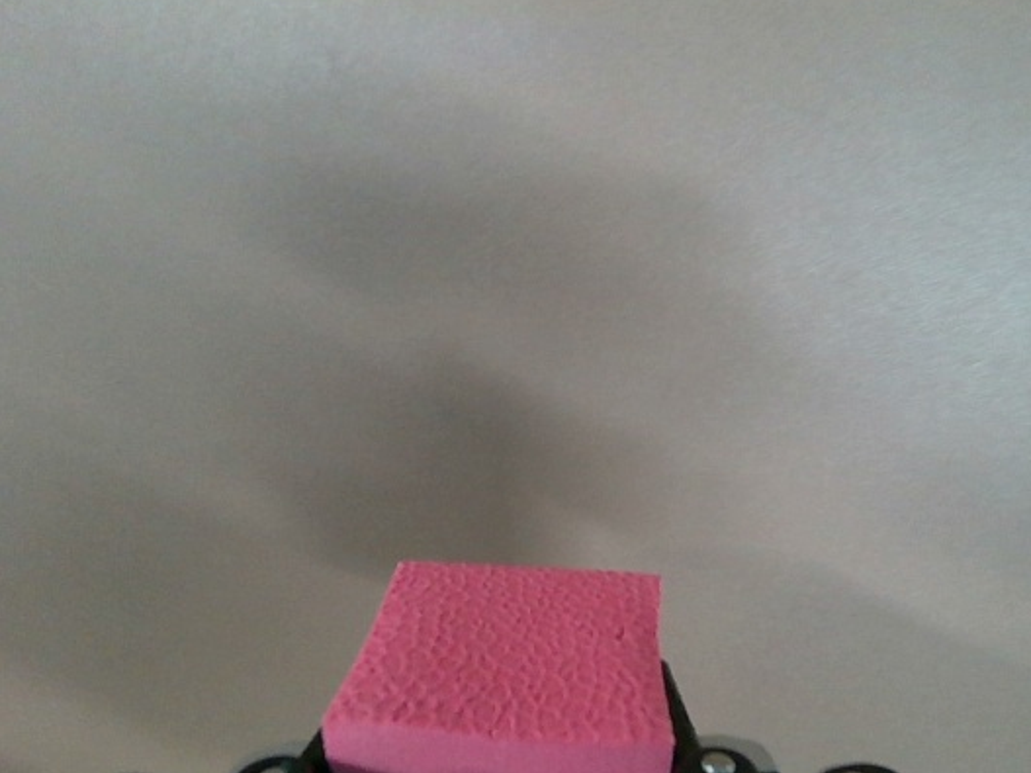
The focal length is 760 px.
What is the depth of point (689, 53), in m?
0.222
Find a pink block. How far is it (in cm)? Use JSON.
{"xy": [497, 736], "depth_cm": 11.5}
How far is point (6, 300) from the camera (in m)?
0.279
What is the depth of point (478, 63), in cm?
23.3
